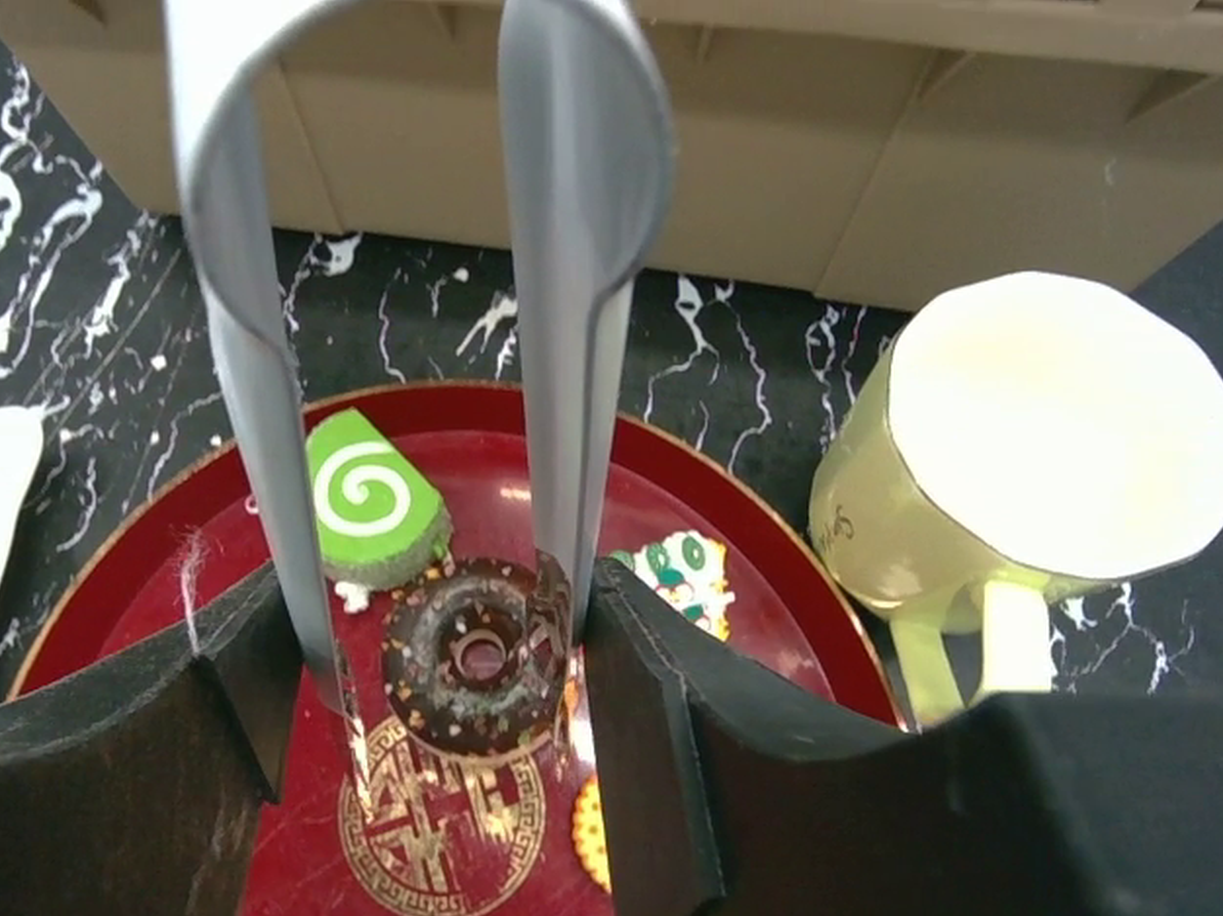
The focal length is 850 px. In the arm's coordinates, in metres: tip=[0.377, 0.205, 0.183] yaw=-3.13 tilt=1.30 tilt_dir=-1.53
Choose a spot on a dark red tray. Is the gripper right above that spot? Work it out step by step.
Dark red tray: at (458, 858)
Where the gripper would land: (502, 701)
Gap right in the image: about -0.019 m
Gap up in the image: about -0.045 m
Image right, in the arm's axes = (cos(yaw), sin(yaw)) = (cos(-3.13), sin(-3.13)) = (-1.000, -0.012)
Image up, in the arm's axes = (-sin(yaw), cos(yaw)) = (0.012, -1.000)
Move = gap right * image right + gap up * image up = -0.019 * (-1.000, -0.012) + (-0.045) * (0.012, -1.000) = (0.018, 0.045) m
Goal = tip + move = (0.377, 0.205) + (0.018, 0.045) = (0.395, 0.250) m
Length of the move = sqrt(0.018^2 + 0.045^2) = 0.048 m
Lined up (within 0.02 m)? 0.048 >= 0.02, so no
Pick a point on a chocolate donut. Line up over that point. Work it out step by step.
Chocolate donut: at (475, 641)
Where the gripper would land: (502, 701)
Gap right in the image: about -0.009 m
Gap up in the image: about 0.020 m
Image right, in the arm's axes = (cos(yaw), sin(yaw)) = (cos(-3.13), sin(-3.13)) = (-1.000, -0.012)
Image up, in the arm's axes = (-sin(yaw), cos(yaw)) = (0.012, -1.000)
Move = gap right * image right + gap up * image up = -0.009 * (-1.000, -0.012) + 0.020 * (0.012, -1.000) = (0.009, -0.020) m
Goal = tip + move = (0.377, 0.205) + (0.009, -0.020) = (0.386, 0.185) m
Length of the move = sqrt(0.009^2 + (-0.020)^2) = 0.022 m
Lined up before moving (within 0.02 m)? 0.022 >= 0.02, so no
